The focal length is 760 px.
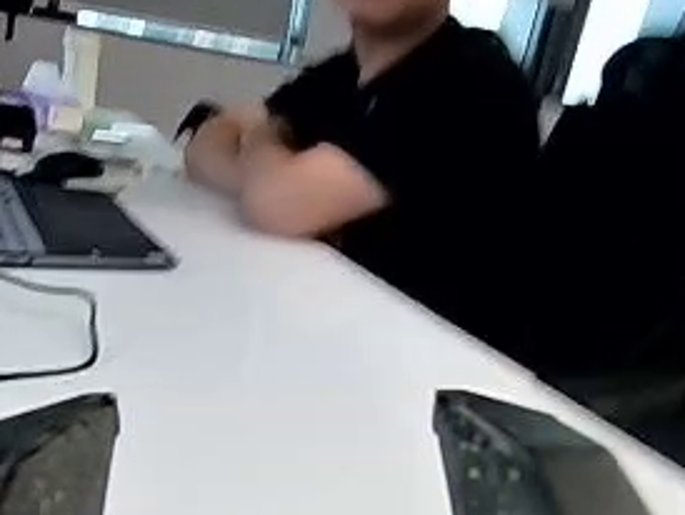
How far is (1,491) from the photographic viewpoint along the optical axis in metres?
0.065

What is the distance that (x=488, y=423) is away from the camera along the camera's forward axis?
8.2 cm

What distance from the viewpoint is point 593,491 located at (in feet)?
0.221

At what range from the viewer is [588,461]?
7.1 cm

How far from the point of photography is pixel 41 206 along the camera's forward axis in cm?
81.9

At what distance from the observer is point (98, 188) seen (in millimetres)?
983

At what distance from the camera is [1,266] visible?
62.1 centimetres

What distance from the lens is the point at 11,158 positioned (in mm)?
1063
